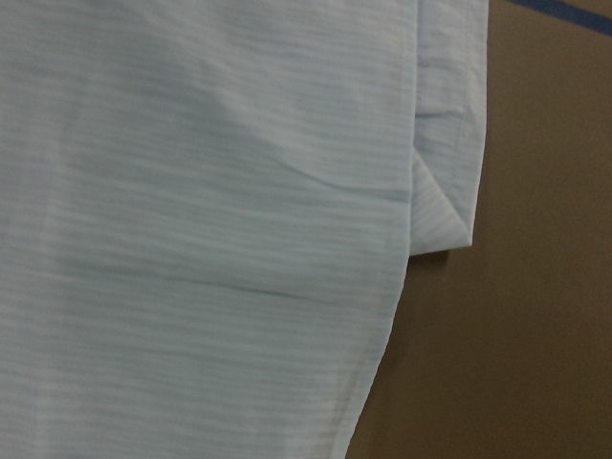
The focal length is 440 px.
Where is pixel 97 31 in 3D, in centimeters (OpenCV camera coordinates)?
(-9.6, -9.0, 20.1)

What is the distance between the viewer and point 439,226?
21.6 centimetres

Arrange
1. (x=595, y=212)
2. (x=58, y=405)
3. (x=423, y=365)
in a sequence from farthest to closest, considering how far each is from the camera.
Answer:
(x=595, y=212) > (x=423, y=365) > (x=58, y=405)

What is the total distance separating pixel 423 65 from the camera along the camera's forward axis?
0.225m

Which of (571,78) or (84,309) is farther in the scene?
(571,78)

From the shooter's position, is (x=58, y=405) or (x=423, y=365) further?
(x=423, y=365)

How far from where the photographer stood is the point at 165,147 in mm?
202

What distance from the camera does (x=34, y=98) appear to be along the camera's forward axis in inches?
7.73

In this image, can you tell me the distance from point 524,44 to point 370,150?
10.7 centimetres

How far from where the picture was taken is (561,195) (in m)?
0.232

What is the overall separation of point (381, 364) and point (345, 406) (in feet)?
0.083

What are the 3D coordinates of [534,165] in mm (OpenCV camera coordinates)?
(118, -33, 231)

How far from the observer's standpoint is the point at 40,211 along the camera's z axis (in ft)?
0.632

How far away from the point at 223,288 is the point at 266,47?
0.116 meters

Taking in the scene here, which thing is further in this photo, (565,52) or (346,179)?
(565,52)

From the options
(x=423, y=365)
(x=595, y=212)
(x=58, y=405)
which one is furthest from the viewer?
(x=595, y=212)

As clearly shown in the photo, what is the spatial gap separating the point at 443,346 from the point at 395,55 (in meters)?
0.146

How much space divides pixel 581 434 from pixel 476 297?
0.088 metres

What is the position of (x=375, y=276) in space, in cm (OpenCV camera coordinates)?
(3.3, 2.3, 21.2)

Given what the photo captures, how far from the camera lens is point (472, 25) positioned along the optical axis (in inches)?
9.13

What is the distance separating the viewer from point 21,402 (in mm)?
186

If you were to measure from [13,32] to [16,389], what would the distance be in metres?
0.156

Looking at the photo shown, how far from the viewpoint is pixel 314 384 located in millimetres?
204
